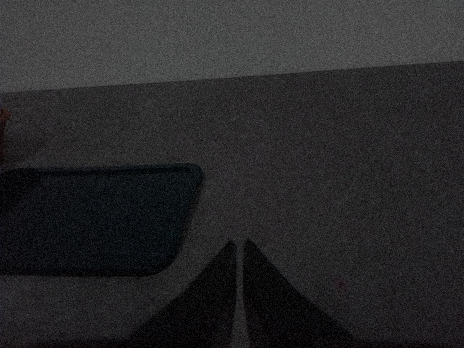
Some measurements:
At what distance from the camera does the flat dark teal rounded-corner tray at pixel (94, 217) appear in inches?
13.2 inches.
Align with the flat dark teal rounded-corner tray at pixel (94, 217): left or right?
Left.
